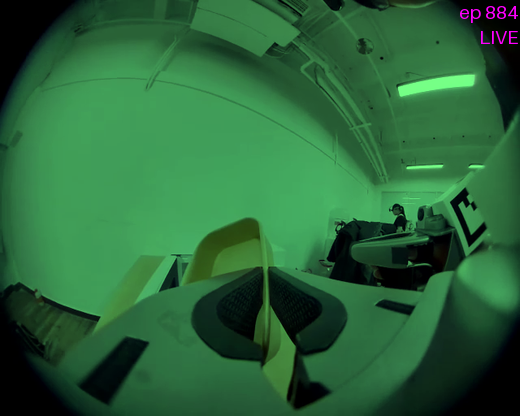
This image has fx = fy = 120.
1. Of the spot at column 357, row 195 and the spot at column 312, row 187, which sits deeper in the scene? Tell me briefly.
The spot at column 357, row 195 is the farther one.
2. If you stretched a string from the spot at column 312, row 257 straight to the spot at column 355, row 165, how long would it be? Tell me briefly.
They're about 2.40 m apart.
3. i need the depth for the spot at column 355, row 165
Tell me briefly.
Roughly 2.41 m.
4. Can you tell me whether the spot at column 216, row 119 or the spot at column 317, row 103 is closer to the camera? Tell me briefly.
The spot at column 216, row 119.
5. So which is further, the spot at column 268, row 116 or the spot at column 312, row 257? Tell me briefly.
Probably the spot at column 312, row 257.
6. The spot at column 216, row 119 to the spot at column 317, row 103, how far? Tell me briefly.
I'd say 1.78 m.
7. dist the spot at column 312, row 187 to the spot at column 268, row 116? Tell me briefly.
They're about 0.97 m apart.
